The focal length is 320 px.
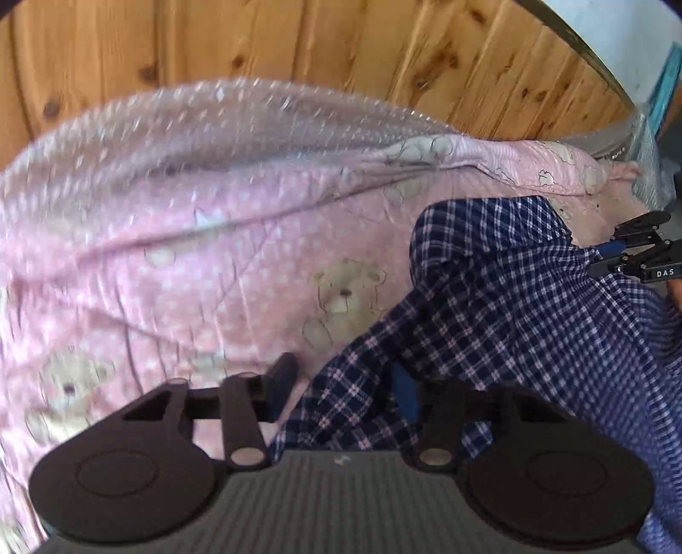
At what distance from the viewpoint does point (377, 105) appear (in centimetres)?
21.3

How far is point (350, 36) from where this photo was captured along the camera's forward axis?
16.4 centimetres

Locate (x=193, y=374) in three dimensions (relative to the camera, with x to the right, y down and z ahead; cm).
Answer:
(-7.5, 4.2, 14.3)

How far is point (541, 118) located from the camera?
13.54 inches

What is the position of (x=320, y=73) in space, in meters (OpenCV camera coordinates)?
(-0.016, -0.151, 0.182)

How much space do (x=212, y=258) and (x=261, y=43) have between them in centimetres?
13.6

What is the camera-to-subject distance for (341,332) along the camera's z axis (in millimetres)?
176

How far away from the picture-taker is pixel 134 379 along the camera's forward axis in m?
0.132

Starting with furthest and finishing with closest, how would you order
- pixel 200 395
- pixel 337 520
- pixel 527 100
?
pixel 527 100
pixel 200 395
pixel 337 520

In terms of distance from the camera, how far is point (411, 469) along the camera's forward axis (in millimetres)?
56

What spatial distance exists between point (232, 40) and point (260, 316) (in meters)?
0.164

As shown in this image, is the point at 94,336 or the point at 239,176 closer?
the point at 94,336

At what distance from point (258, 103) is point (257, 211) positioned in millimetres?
65

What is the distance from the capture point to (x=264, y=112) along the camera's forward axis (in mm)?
154

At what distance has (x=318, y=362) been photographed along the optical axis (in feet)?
0.539

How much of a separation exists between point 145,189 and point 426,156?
0.229 metres

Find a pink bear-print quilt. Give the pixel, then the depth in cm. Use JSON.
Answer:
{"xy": [192, 264], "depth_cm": 16.6}

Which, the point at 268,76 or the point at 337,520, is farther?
the point at 268,76

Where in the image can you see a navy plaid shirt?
[490,298]
